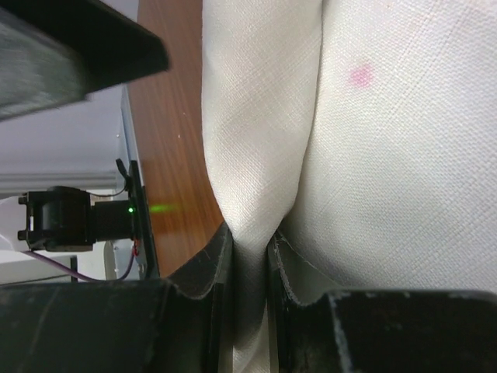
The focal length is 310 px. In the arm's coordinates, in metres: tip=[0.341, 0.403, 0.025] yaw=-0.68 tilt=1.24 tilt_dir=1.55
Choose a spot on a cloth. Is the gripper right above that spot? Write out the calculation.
Cloth: at (349, 110)
Spot straight below the gripper: (272, 226)
Error right in the image ~ 0.053 m
Error up in the image ~ 0.047 m
Image right, in the arm's axes = (cos(yaw), sin(yaw)) = (cos(-0.68), sin(-0.68)) = (0.778, -0.629)
Image up, in the arm's axes = (-sin(yaw), cos(yaw)) = (0.629, 0.778)
Move = error right * image right + error up * image up = 0.053 * (0.778, -0.629) + 0.047 * (0.629, 0.778) = (0.071, 0.003) m
New position = tip + move = (0.341, 0.403) + (0.071, 0.003) = (0.412, 0.406) m
Length of the move = sqrt(0.071**2 + 0.003**2) = 0.071 m
Lined up (within 0.02 m)? 0.071 >= 0.02, so no
